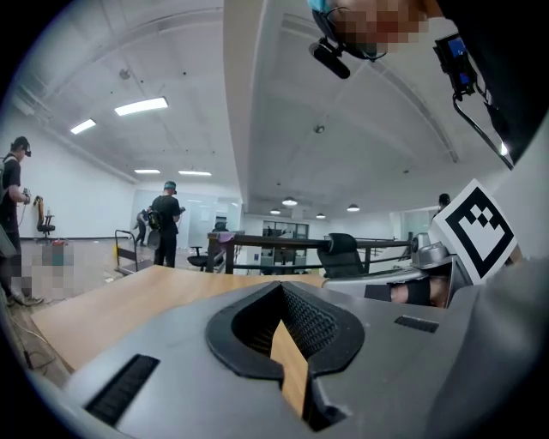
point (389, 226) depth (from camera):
4.81m.
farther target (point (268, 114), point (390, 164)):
Point (390, 164).
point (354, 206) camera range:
5.41m.
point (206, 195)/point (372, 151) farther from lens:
Point (206, 195).
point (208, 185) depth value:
5.28m.
